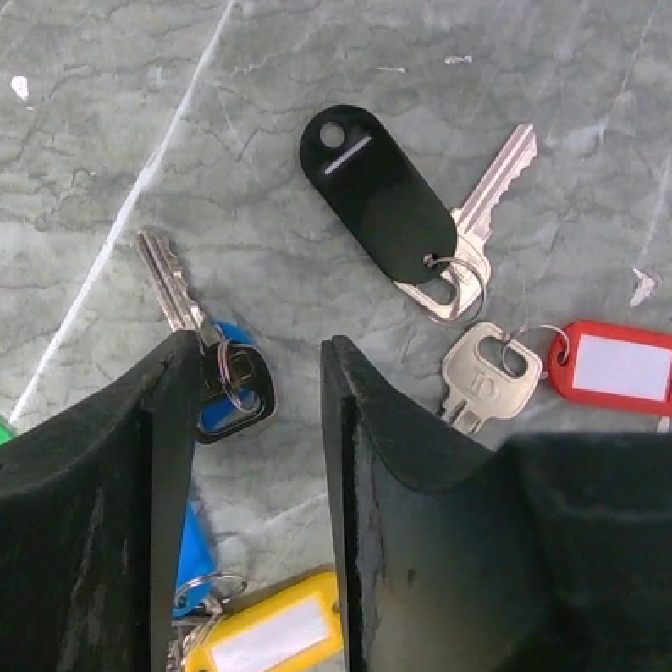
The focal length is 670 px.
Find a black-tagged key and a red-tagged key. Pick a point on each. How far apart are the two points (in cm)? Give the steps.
Black-tagged key: pixel (352, 161), depth ≈ 15.9 cm
Red-tagged key: pixel (613, 364), depth ≈ 17.4 cm
Difference in the image plane ≈ 8.7 cm
Depth difference = 17.4 − 15.9 = 1.5 cm
Straight-line distance = √(difference in the image plane² + depth difference²) = √(8.7² + 1.5²) = 8.8 cm
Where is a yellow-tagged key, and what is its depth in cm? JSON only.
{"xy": [281, 635], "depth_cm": 16.8}
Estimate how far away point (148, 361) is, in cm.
12.7
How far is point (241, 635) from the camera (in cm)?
16.5
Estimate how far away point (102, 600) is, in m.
0.076
